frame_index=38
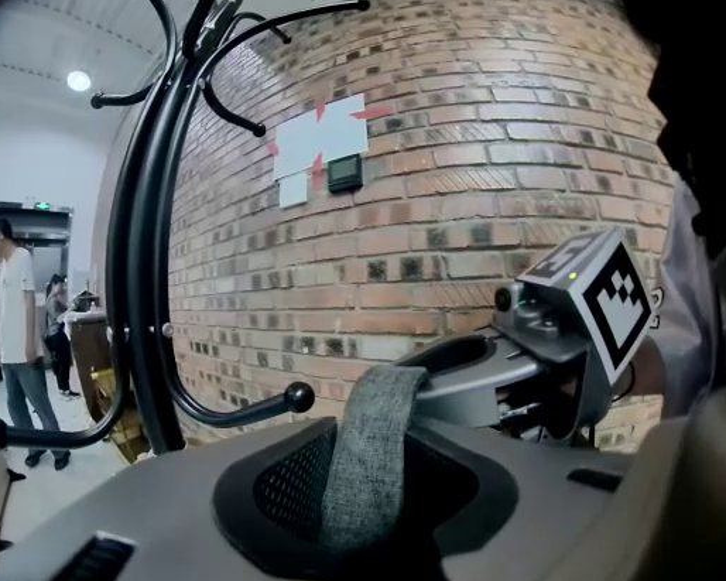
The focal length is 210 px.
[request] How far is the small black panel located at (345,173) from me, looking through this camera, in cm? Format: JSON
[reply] {"answer_cm": 48.7}
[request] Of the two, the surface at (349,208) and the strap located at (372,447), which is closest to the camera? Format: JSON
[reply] {"answer": "strap located at (372,447)"}
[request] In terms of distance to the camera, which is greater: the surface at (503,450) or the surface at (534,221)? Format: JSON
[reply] {"answer": "surface at (534,221)"}
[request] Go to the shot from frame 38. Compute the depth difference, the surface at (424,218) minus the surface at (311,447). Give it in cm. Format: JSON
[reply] {"answer_cm": 35.6}
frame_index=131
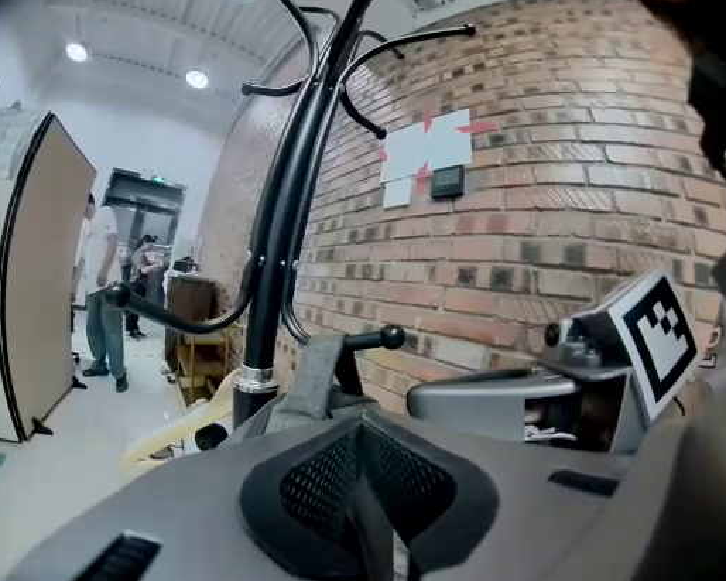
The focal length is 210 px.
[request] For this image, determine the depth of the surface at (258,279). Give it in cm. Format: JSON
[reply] {"answer_cm": 18.8}
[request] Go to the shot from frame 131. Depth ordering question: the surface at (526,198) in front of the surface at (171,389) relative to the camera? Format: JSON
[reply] {"answer": true}
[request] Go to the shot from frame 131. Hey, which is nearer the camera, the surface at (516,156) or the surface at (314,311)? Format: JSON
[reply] {"answer": "surface at (516,156)"}
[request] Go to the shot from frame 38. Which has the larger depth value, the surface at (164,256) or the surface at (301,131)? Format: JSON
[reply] {"answer": "surface at (301,131)"}
